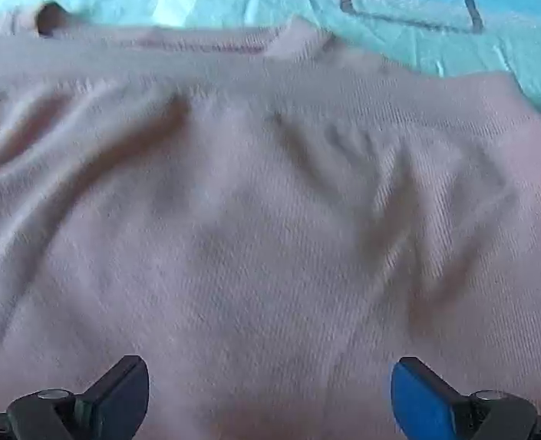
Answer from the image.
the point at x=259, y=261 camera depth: 212 millimetres
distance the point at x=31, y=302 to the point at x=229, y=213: 83 millimetres
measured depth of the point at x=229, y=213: 224 millimetres
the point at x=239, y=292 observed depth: 205 millimetres
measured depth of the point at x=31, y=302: 195 millimetres
